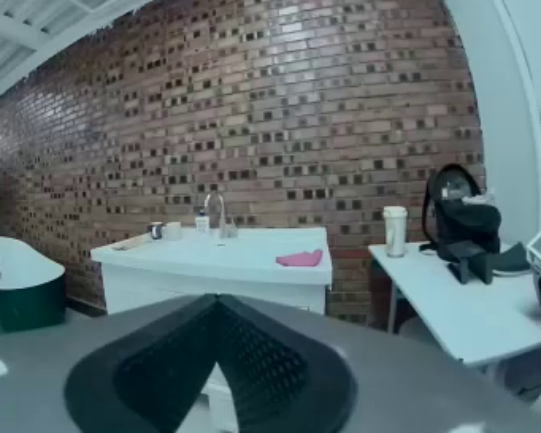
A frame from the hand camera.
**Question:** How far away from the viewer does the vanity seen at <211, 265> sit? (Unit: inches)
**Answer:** Around 32.3 inches.

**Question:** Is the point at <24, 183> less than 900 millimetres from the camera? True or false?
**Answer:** False.

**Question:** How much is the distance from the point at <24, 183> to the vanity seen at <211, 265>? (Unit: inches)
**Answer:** I'd say 92.1 inches.

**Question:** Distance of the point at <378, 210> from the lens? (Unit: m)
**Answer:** Approximately 1.197 metres.

